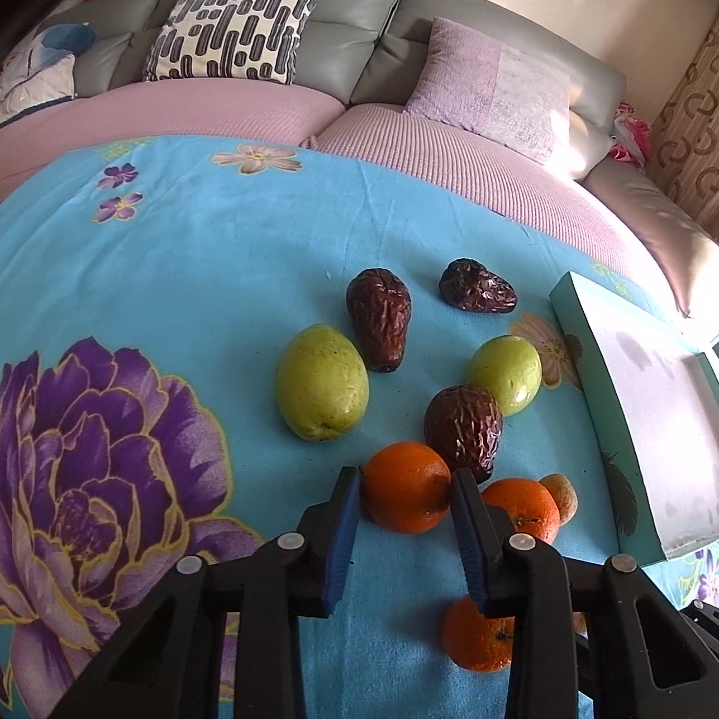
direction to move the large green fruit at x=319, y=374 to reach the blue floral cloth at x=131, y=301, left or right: left
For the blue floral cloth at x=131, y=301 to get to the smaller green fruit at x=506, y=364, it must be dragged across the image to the right.
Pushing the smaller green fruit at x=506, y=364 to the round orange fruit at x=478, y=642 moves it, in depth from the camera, closer
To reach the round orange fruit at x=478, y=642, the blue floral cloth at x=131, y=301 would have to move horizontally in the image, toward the right.
